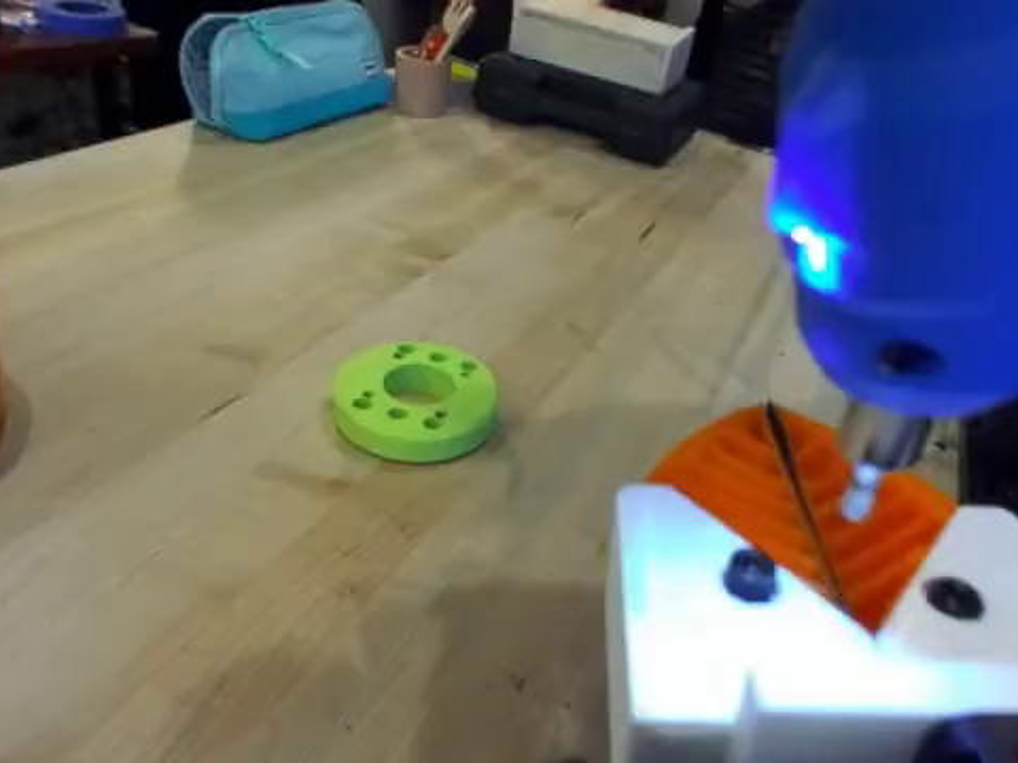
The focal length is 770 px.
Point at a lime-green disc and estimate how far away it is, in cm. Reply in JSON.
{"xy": [414, 388], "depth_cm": 43.5}
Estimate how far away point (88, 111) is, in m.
2.46
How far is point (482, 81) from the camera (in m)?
0.86
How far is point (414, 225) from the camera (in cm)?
62.0
